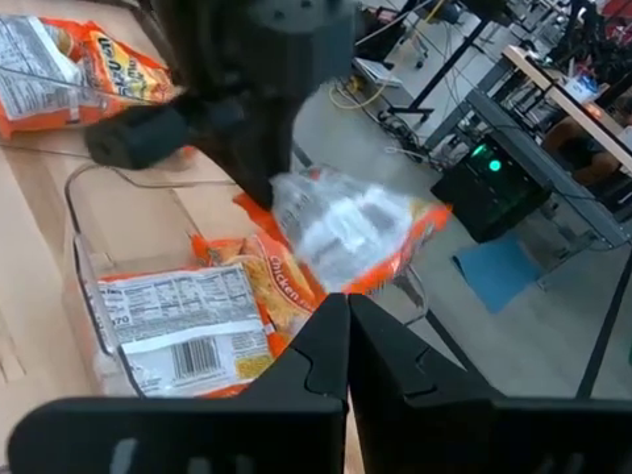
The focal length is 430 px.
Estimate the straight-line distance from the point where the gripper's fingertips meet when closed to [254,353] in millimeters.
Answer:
219

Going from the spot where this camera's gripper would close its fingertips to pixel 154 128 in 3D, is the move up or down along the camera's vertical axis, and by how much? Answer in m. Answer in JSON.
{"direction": "up", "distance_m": 0.070}

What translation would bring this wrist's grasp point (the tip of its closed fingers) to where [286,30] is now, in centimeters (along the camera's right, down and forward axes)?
(-2.1, -11.3, 8.4)

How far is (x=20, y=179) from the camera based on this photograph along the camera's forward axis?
0.356 m

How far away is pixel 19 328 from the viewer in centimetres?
28.8

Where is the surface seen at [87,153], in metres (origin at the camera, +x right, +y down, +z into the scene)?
(-0.221, -0.081, 0.406)

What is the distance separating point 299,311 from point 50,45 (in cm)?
33.1

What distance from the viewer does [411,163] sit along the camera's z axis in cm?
295.2

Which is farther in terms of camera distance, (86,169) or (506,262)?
(506,262)

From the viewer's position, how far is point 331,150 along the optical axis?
8.184 ft

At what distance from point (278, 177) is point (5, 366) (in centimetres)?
21.7

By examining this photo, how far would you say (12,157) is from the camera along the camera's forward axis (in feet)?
1.195

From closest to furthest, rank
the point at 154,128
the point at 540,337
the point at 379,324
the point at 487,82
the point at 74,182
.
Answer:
the point at 379,324
the point at 154,128
the point at 74,182
the point at 540,337
the point at 487,82

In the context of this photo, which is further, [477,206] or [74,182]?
[477,206]

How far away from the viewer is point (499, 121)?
102.66 inches

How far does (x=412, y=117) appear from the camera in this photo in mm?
3233

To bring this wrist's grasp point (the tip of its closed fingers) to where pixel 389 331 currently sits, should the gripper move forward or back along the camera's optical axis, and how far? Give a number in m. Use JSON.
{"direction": "back", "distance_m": 0.027}

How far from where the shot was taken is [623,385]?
2.394m

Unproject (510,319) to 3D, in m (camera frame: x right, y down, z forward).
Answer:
(1.030, 0.437, 2.278)

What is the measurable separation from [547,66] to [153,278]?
288.1cm

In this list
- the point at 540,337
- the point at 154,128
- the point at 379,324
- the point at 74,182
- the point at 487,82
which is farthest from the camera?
the point at 487,82

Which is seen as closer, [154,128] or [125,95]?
[154,128]

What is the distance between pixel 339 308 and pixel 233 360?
230 millimetres

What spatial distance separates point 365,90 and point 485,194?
1.234 meters

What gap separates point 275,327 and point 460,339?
5.931ft

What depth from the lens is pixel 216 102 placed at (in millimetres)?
221

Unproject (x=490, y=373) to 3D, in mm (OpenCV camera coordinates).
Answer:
(782, 612, 1920)
